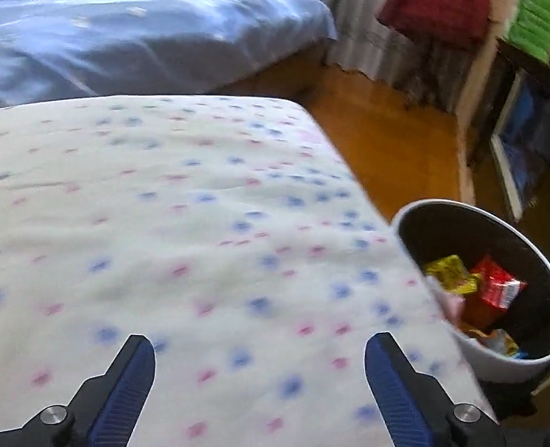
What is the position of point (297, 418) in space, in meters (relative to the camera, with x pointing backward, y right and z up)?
(-0.149, 0.011, -0.086)

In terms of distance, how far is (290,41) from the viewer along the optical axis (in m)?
1.265

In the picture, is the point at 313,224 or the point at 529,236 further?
the point at 529,236

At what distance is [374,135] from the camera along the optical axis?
5.277ft

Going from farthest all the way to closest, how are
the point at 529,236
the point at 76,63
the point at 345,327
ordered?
the point at 529,236
the point at 76,63
the point at 345,327

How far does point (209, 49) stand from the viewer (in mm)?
812

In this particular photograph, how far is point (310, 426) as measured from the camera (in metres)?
0.147

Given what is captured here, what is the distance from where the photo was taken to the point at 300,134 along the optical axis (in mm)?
359

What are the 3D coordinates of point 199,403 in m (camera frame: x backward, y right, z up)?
(-0.147, -0.033, -0.078)

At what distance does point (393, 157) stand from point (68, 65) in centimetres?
127.4

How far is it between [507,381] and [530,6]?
152.1cm

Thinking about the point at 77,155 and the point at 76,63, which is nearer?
the point at 77,155

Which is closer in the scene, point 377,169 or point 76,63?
point 76,63

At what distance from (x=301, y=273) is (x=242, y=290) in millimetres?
39

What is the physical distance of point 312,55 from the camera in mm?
1607

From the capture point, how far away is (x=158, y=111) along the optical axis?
353 mm

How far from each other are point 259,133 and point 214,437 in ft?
0.894

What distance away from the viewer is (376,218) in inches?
10.81

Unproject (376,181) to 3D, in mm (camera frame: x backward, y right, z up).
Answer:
(-1287, 357, 151)

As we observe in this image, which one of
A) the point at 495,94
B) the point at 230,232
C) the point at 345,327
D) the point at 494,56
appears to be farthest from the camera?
the point at 494,56

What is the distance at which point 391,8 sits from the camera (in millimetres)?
1830

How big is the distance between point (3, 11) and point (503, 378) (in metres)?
1.578

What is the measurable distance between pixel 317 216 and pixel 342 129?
1.402m
